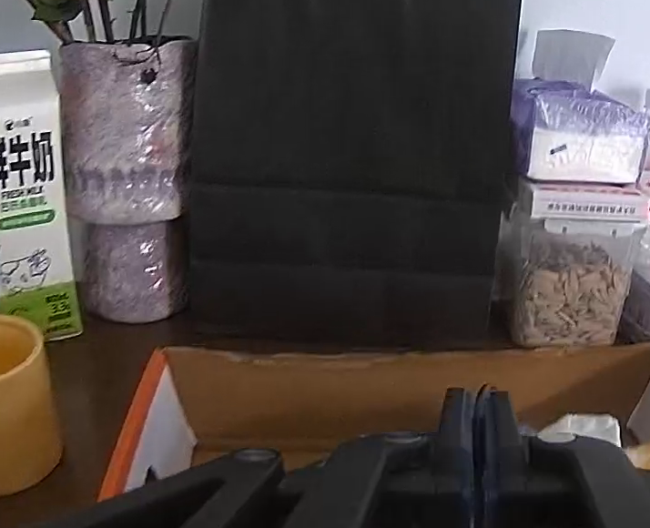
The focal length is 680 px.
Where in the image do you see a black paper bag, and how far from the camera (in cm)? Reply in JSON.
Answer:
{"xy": [352, 142], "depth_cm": 52.9}

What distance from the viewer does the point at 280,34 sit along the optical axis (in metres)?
0.51

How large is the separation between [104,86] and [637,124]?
16.69 inches

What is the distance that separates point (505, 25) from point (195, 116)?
0.831 ft

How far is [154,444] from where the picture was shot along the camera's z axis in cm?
34.2

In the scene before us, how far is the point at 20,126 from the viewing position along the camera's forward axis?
19.14 inches

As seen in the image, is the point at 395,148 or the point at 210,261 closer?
the point at 395,148

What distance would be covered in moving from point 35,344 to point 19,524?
10.8cm

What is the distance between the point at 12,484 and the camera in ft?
1.20

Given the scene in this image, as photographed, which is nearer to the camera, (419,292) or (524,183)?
(524,183)

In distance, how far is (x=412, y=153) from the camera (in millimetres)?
525

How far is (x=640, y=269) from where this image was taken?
57.6 centimetres

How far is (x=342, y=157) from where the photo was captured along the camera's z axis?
0.53m

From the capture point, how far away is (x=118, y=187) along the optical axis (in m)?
0.54

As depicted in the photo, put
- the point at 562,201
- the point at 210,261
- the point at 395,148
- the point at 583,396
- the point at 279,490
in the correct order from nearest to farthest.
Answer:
the point at 279,490, the point at 583,396, the point at 562,201, the point at 395,148, the point at 210,261

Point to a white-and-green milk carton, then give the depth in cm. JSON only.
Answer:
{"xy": [22, 192], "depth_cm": 50.2}

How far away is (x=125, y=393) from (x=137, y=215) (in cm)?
14.9

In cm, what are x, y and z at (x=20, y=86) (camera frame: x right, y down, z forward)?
(-24.7, -13.4, 48.8)

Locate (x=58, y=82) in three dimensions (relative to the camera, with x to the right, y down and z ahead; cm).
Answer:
(-23.1, -14.7, 53.0)
